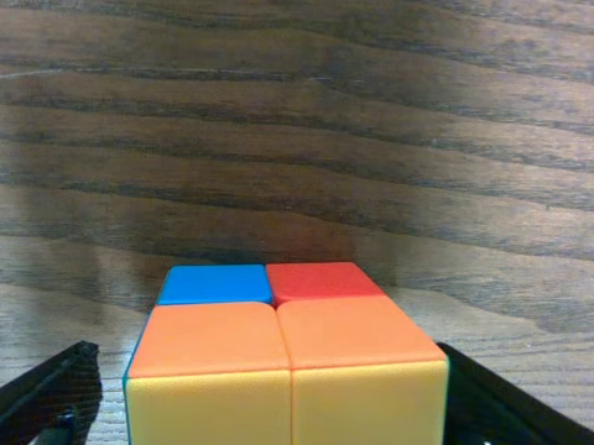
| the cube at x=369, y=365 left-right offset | right 1.8 centimeters |
